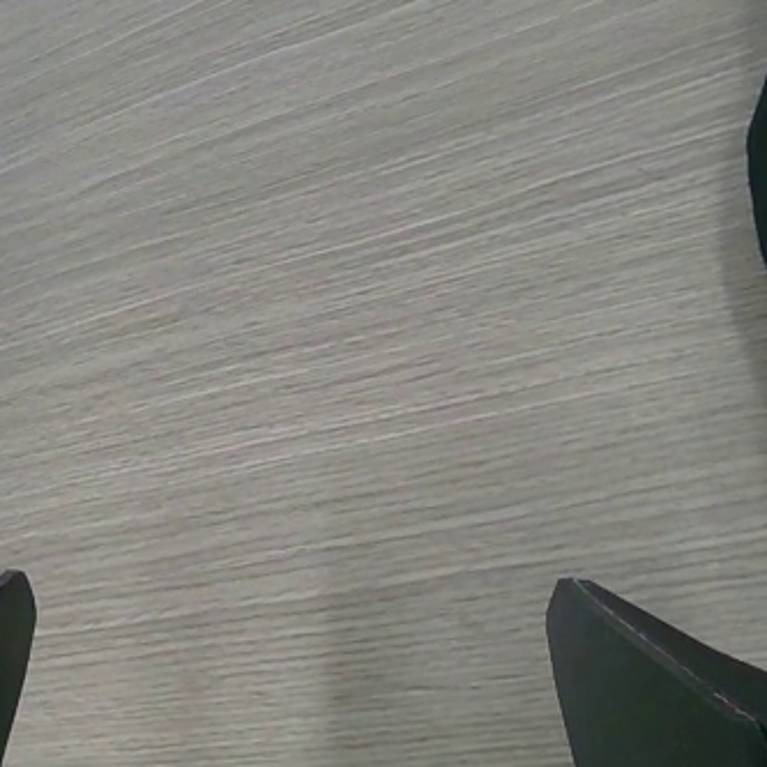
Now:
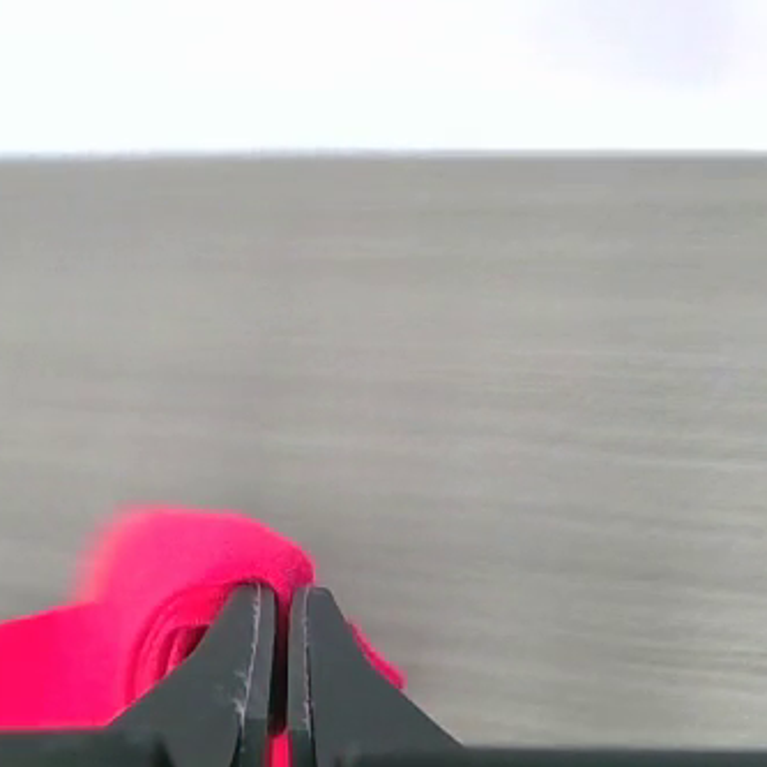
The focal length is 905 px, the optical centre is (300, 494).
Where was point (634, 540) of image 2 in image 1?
[387, 108]
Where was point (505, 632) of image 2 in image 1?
[240, 280]
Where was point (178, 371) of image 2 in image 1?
out of view
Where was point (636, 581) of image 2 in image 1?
[397, 155]
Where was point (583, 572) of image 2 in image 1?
[328, 171]
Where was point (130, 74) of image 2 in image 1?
out of view
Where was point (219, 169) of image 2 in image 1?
out of view
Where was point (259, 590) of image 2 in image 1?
on the gripper
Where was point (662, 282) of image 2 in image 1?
out of view
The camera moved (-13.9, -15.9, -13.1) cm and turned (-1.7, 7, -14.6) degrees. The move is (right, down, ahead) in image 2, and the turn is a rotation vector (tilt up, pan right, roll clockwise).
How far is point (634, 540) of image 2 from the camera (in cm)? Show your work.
Same point in image 1: (387, 108)
Lens distortion: small
Corrected for the turn = (387, 108) rotated by (1.7, -7, 14.6) degrees = (376, 101)
Disparity in y = 101 − 540 = -439 px
Pixels from centre = 101 − 494 = -393 px
Depth = (focal length × move down − pixels from centre × move ahead) / disparity = (905 × (-15.9) − (-393) × (-13.1)) / (-439) = (-14389.5 − 5148.3) / (-439) = -19537.8 / (-439) = 44.5 cm
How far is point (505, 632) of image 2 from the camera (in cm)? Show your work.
Same point in image 1: (240, 280)
Lens distortion: small
Corrected for the turn = (240, 280) rotated by (1.7, -7, 14.6) degrees = (189, 226)
Disparity in y = 226 − 632 = -406 px
Pixels from centre = 226 − 494 = -268 px
Depth = (focal length × move down − pixels from centre × move ahead) / disparity = (905 × (-15.9) − (-268) × (-13.1)) / (-406) = (-14389.5 − 3510.8) / (-406) = -17900.3 / (-406) = 44.1 cm
